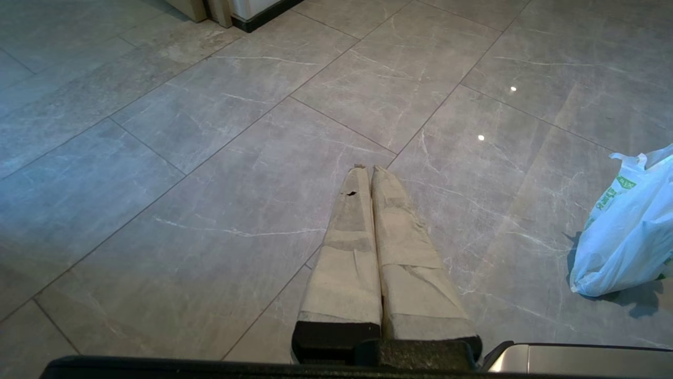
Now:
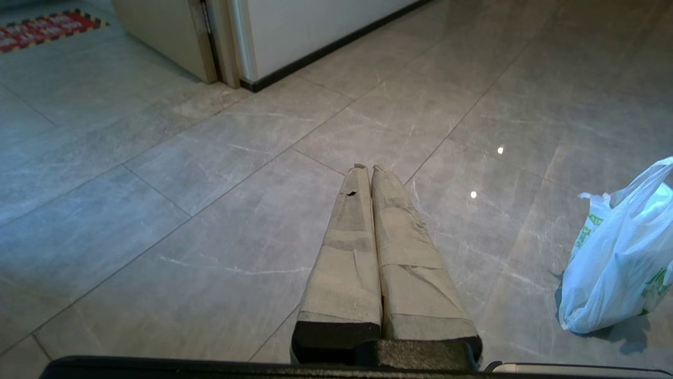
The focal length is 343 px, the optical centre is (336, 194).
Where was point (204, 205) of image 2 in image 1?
[199, 162]
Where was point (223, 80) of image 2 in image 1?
[212, 18]
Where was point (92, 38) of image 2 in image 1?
out of view
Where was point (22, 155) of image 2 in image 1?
[0, 107]
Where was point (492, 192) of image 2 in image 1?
[507, 145]
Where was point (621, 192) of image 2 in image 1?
[658, 153]
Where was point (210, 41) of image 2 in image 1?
out of view
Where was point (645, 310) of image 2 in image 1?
[663, 276]
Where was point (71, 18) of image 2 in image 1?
out of view
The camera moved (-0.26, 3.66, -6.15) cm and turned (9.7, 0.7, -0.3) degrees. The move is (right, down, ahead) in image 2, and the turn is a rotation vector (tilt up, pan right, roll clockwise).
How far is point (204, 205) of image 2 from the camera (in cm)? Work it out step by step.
Match in image 1: (199, 162)
Lens distortion: small
With the camera's turn undone = (199, 162) rotated by (-9.7, -0.7, 0.3) degrees = (194, 219)
Disparity in y = 219 − 205 = 14 px
Pixels from centre = 219 − 194 = 25 px
Depth = (focal length × move down − pixels from centre × move ahead) / disparity = (343 × 3.66 − 25 × (-6.15)) / 14 = (1255.38 − (-153.75)) / 14 = 1409.13 / 14 = 100.7 cm
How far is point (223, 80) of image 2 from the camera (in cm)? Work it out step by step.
Match in image 1: (212, 18)
Lens distortion: small
With the camera's turn undone = (212, 18) rotated by (-9.7, -0.7, 0.3) degrees = (217, 85)
Disparity in x = 217 − 223 = -6 px, too small to triangulate
Depth by eye ≈ 151.1 cm
